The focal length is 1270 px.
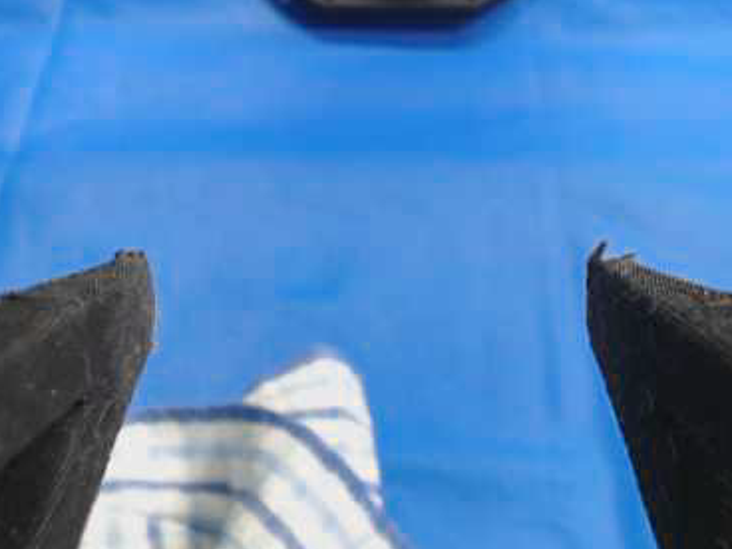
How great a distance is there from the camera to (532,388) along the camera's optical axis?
1.720 ft

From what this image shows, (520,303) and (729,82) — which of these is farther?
(729,82)

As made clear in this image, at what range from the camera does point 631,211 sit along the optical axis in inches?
23.94

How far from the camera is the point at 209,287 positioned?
1.876 ft

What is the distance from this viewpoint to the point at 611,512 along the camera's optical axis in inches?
18.85

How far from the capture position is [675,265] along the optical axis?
1.901 ft

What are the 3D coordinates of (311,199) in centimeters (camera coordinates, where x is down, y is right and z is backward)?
(-3.6, -2.7, -61.6)

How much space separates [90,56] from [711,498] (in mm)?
622

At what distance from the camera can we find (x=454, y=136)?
65.3 cm

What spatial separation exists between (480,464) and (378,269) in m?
0.118

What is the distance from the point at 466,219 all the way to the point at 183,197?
13.8 cm

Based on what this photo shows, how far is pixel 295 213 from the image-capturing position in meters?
0.608

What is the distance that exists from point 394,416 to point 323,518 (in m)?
0.102

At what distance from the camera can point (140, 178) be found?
2.064ft

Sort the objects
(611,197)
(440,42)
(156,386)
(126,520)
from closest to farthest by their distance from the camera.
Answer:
(126,520)
(156,386)
(611,197)
(440,42)

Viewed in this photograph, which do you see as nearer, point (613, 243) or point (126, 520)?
point (126, 520)

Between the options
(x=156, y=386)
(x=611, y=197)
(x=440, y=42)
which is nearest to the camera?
(x=156, y=386)

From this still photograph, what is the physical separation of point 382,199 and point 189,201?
0.094m

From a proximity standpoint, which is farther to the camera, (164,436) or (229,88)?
(229,88)

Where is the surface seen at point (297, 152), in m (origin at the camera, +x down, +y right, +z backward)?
(-0.062, -0.035, -0.643)

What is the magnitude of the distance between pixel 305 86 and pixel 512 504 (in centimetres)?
29.2

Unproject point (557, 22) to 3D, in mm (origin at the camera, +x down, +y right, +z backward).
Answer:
(-146, 111, -732)

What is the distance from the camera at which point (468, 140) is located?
650 millimetres
